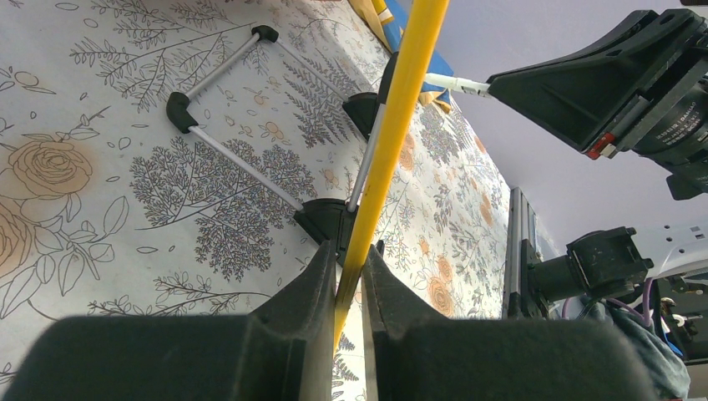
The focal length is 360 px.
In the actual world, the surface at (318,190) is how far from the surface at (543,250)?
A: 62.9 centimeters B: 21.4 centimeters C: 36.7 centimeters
A
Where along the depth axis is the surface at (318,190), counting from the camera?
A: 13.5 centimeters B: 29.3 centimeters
B
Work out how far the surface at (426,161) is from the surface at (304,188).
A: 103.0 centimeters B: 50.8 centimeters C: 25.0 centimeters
C
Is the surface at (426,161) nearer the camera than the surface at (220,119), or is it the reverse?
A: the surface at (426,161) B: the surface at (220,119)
B
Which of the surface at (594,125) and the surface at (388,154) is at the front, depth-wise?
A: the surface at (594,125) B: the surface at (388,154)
B
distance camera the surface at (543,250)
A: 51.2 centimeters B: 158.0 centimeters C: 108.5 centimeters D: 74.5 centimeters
D
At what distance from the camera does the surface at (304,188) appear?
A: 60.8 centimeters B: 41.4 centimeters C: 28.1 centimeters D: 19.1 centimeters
C
